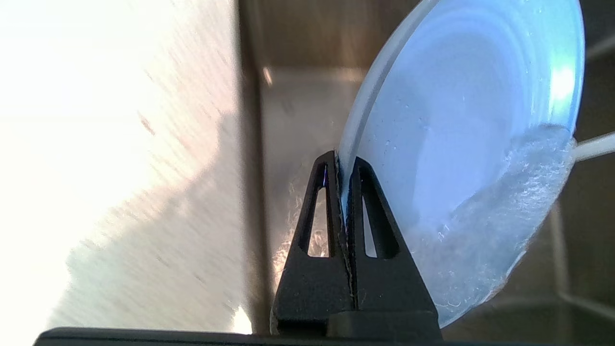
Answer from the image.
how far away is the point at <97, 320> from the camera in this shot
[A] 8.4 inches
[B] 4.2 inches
A
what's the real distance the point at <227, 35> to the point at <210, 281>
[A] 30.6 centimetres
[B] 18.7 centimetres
B
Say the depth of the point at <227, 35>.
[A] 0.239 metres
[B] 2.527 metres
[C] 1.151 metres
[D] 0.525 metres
A
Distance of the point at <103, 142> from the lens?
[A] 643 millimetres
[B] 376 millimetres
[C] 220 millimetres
C
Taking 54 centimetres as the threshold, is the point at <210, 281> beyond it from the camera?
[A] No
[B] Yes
A
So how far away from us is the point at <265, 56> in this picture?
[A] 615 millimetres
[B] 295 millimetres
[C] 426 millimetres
C
